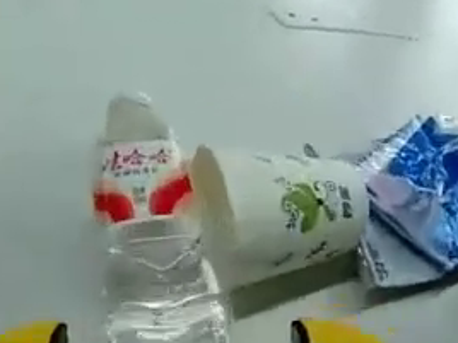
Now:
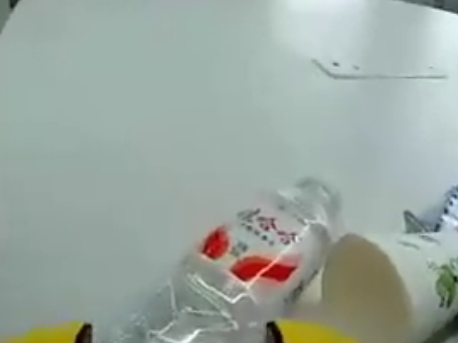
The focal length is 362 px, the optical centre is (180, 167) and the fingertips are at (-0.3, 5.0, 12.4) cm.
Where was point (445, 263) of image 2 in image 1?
[304, 182]
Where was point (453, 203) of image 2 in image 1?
[378, 152]
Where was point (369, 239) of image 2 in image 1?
[211, 148]
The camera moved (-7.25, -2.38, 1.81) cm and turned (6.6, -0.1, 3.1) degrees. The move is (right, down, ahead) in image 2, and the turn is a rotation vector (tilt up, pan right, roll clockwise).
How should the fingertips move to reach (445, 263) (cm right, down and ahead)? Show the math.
Match in image 1: (304, 182)
Lens distortion: too large to triangulate
Depth by eye: about 13.9 cm
Right of the camera: about 13.1 cm
Down from the camera: about 4.8 cm
From the fingertips = (right, down, depth) - fingertips = (13.1, 4.8, 13.9) - (-0.3, 5.0, 12.4) = (13.4, -0.2, 1.5) cm
Between the fingers? no
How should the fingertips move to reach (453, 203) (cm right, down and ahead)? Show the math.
Match in image 1: (378, 152)
Lens distortion: too large to triangulate
Depth by eye: about 23.0 cm
Right of the camera: about 22.1 cm
Down from the camera: about 2.9 cm
From the fingertips = (right, down, depth) - fingertips = (22.1, 2.9, 23.0) - (-0.3, 5.0, 12.4) = (22.4, -2.1, 10.6) cm
Between the fingers? no
